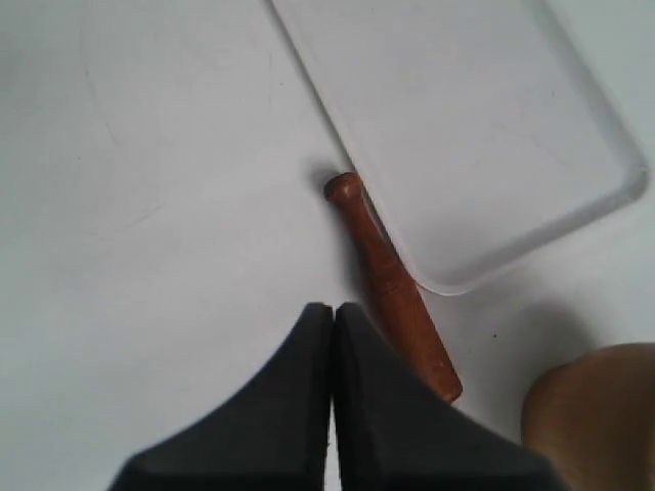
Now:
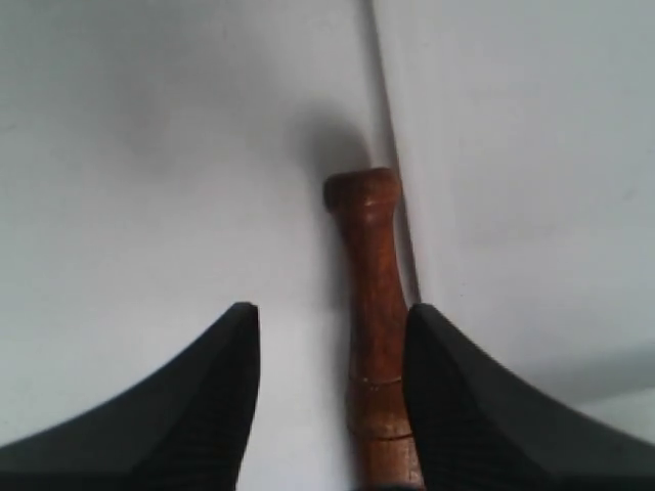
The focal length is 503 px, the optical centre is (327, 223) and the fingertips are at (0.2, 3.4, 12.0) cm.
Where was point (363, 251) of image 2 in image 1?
[350, 211]
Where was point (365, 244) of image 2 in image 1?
[350, 208]
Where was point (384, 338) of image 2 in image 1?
[373, 248]
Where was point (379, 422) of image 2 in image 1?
[383, 289]
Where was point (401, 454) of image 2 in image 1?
[398, 300]
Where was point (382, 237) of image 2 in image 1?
[357, 203]
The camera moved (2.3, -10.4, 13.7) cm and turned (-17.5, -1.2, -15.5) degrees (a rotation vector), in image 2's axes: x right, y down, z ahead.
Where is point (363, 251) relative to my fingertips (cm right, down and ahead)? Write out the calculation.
In image 1: (350, 211)
Lens distortion: small
Without the rotation = (350, 211) rotated by (17.5, 1.2, 15.5) degrees = (386, 62)
Shift in y = 62 - 251 = -189 px
Pixels from centre = 62 - 223 = -161 px
Depth = (focal length × move down - pixels from centre × move ahead) / shift = (503 × (-10.4) - (-161) × 13.7) / (-189) = (-5231.2 - (-2205.7)) / (-189) = -3025.5 / (-189) = 16.0 cm
Right of the camera = (x - centre x) × depth / focal length = (363 - 327) × 16.0 / 503 = 1.1 cm
Down from the camera = (y - centre y) × depth / focal length = (251 - 223) × 16.0 / 503 = 0.9 cm
From the fingertips = (right, down, depth) - fingertips = (1.1, 0.9, 16.0) - (0.2, 3.4, 12.0) = (0.9, -2.5, 4.0) cm
Between the fingers? no
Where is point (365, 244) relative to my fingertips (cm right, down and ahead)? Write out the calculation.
In image 1: (350, 208)
Lens distortion: small
Without the rotation = (350, 208) rotated by (17.5, 1.2, 15.5) degrees = (387, 58)
Shift in y = 58 - 244 = -186 px
Pixels from centre = 58 - 223 = -165 px
Depth = (focal length × move down - pixels from centre × move ahead) / shift = (503 × (-10.4) - (-165) × 13.7) / (-186) = (-5231.2 - (-2260.5)) / (-186) = -2970.7 / (-186) = 16.0 cm
Right of the camera = (x - centre x) × depth / focal length = (365 - 327) × 16.0 / 503 = 1.2 cm
Down from the camera = (y - centre y) × depth / focal length = (244 - 223) × 16.0 / 503 = 0.7 cm
From the fingertips = (right, down, depth) - fingertips = (1.2, 0.7, 16.0) - (0.2, 3.4, 12.0) = (1.0, -2.7, 4.0) cm
Between the fingers? no
